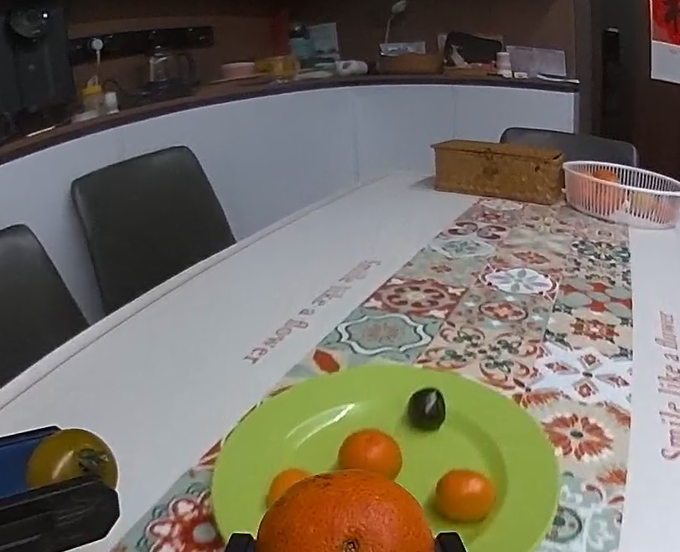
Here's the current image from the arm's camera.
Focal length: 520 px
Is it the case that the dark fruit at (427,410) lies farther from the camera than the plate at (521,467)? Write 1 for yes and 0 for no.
1
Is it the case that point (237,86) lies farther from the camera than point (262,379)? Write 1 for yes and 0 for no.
1
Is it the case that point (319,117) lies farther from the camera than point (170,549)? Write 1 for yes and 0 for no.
1
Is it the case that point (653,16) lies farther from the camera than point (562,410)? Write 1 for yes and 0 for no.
1
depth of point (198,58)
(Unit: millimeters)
About 1857mm
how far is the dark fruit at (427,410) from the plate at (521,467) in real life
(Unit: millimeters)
About 79mm
